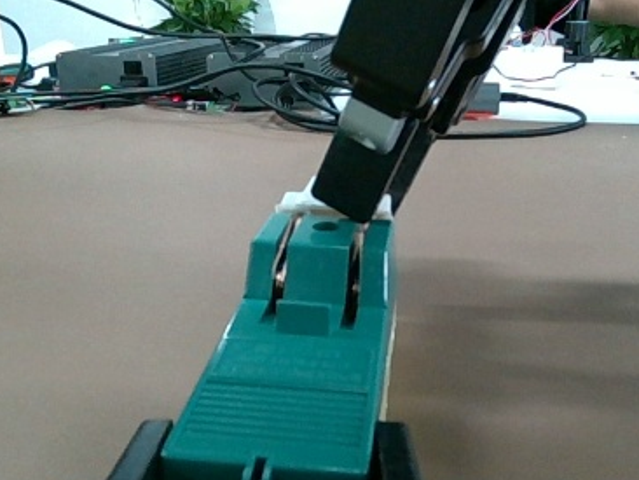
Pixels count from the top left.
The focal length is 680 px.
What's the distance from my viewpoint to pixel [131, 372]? Pixel [131, 372] appears at a camera distance of 23.0 centimetres.
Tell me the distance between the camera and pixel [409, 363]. The photo places pixel [409, 363] at a depth of 23.1 centimetres.
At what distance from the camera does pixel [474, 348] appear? The distance between the camera and pixel [474, 348] comes out to 24.0 centimetres.
